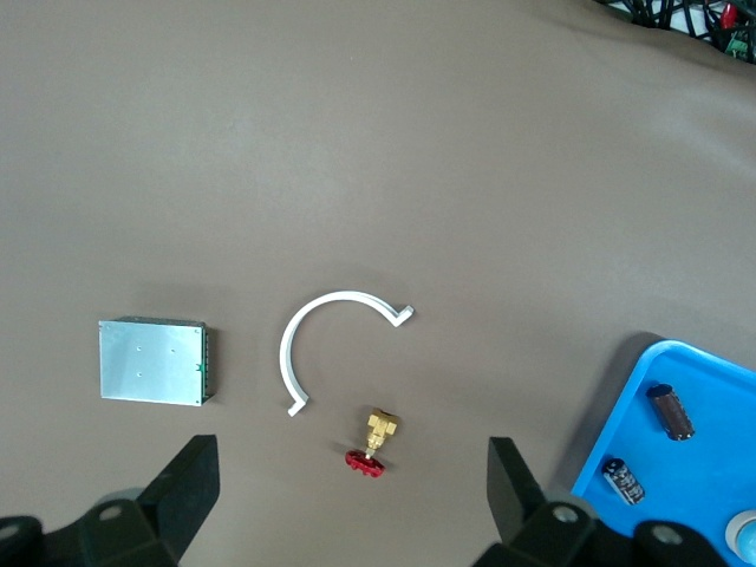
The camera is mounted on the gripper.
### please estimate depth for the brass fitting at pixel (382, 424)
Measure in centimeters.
Its depth is about 55.5cm.

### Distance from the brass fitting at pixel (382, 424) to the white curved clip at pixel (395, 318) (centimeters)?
About 13.1cm.

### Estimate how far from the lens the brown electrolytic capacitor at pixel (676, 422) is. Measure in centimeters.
Depth: 53.0cm.

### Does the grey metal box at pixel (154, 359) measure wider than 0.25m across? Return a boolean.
false

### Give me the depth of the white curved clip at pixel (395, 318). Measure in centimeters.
Roughly 54.4cm from the viewpoint.

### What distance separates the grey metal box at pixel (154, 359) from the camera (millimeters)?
Depth: 553mm.

